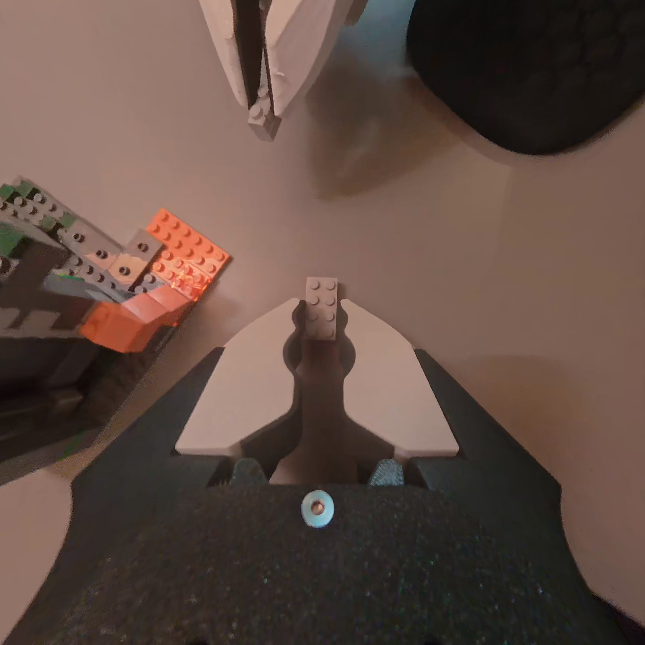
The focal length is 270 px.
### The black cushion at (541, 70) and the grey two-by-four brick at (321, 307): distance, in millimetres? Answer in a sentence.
The grey two-by-four brick at (321, 307) lies at a distance from the black cushion at (541, 70) of about 160 millimeters.

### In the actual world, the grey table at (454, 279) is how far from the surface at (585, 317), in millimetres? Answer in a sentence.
From the grey table at (454, 279) to the surface at (585, 317) it is 70 millimeters.

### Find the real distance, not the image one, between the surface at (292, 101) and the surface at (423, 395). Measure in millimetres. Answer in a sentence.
The surface at (292, 101) and the surface at (423, 395) are 114 millimeters apart.

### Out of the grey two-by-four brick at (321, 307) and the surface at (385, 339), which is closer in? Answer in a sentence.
Depth-wise, of the grey two-by-four brick at (321, 307) and the surface at (385, 339), the nearer is the surface at (385, 339).

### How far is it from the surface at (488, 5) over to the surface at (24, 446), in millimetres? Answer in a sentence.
The Euclidean distance from the surface at (488, 5) to the surface at (24, 446) measures 295 millimeters.

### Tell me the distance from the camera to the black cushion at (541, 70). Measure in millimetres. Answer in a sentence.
The estimated depth of the black cushion at (541, 70) from the camera is 134 millimeters.

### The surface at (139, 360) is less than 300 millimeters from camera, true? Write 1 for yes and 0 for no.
1

